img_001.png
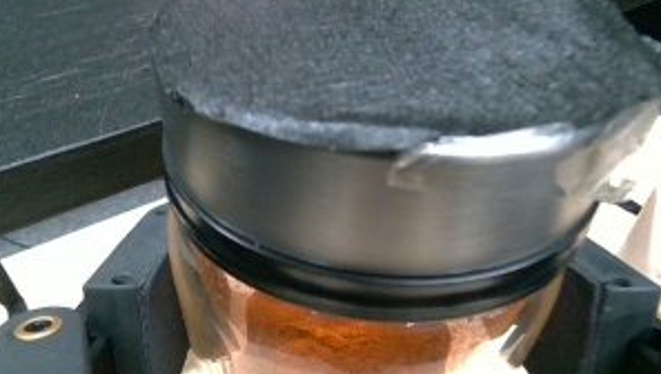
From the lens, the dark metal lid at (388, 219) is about 4.9 centimetres away.
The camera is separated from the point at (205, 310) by 6.7 centimetres.
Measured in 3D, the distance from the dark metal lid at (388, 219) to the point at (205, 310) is 3.3 centimetres.
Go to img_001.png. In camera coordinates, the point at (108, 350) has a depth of 6.8 centimetres.
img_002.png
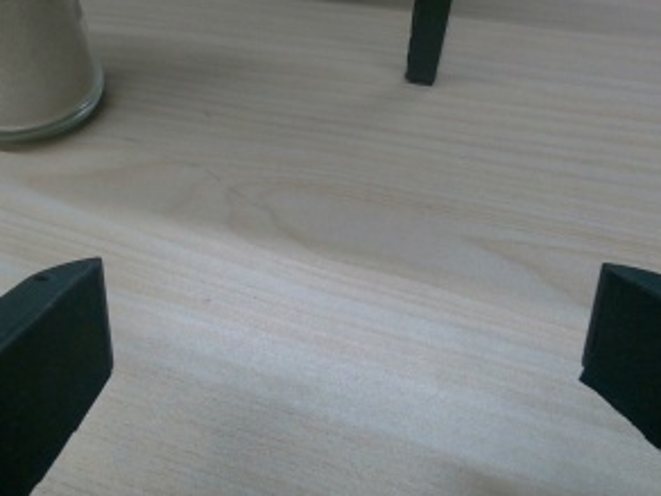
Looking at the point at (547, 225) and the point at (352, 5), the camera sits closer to the point at (547, 225).
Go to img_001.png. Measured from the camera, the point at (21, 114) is 11.5 centimetres away.
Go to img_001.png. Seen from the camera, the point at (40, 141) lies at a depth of 10.5 centimetres.
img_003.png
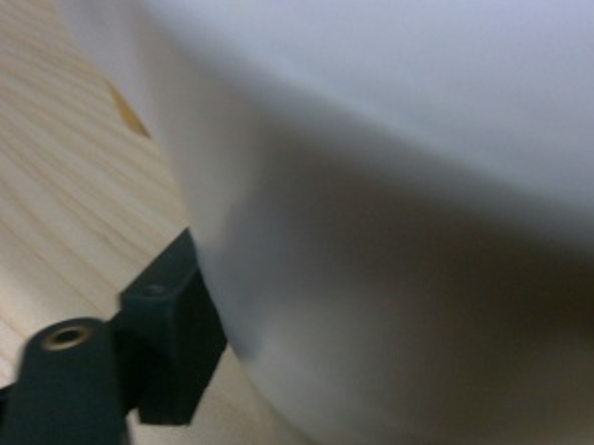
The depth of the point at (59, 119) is 19.9 centimetres.
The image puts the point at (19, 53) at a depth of 22.4 centimetres.
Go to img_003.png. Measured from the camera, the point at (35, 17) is 24.1 centimetres away.
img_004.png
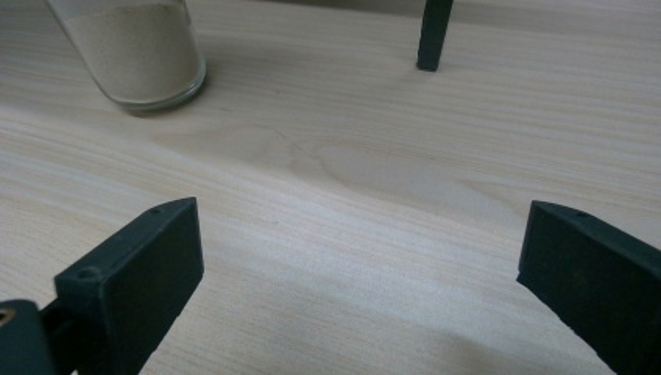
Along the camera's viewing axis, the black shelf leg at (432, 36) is 26.6 centimetres out.
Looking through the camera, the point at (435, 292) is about 16.5 centimetres away.
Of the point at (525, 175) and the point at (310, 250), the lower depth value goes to the point at (310, 250).
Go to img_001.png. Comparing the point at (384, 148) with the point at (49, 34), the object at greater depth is the point at (49, 34).
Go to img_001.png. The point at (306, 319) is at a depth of 5.8 centimetres.
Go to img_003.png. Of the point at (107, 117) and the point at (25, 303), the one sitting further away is the point at (107, 117).
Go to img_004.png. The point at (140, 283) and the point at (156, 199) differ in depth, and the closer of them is the point at (140, 283).
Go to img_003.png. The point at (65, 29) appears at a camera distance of 23.6 centimetres.
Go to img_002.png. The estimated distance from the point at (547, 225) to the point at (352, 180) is 9.2 centimetres.
